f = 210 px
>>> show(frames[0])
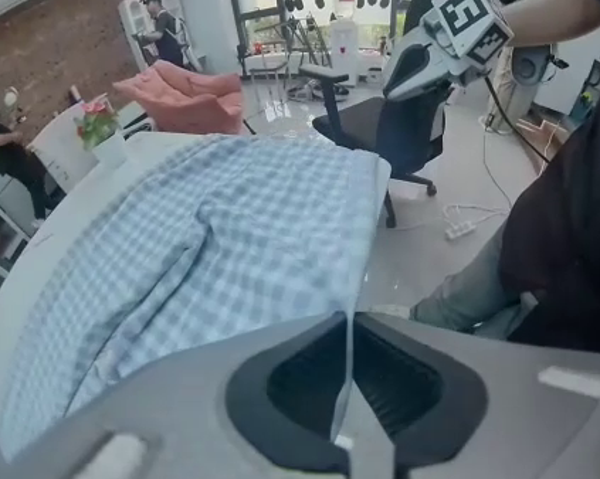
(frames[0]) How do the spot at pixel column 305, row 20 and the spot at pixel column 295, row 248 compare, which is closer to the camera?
spot at pixel column 295, row 248
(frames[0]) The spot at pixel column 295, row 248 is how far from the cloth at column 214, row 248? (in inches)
3.6
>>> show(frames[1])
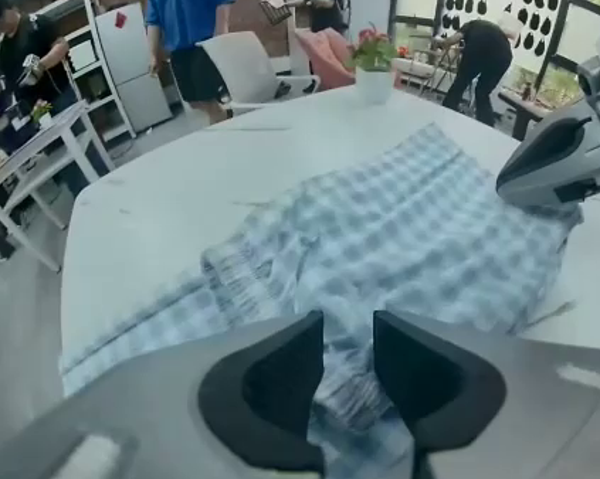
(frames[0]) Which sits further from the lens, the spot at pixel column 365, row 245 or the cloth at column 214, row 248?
cloth at column 214, row 248
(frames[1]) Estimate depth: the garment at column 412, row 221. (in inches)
7.0
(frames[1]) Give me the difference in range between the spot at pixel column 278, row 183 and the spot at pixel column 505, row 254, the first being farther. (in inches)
4.1
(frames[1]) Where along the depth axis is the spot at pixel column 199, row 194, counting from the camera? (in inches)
9.5
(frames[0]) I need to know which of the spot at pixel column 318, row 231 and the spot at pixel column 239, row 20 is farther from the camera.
spot at pixel column 239, row 20
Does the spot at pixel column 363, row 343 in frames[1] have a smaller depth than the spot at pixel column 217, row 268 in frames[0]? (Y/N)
Y.
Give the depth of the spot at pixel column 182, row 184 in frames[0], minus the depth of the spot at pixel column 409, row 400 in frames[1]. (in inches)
8.9
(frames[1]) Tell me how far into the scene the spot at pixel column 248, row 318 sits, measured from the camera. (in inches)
6.1
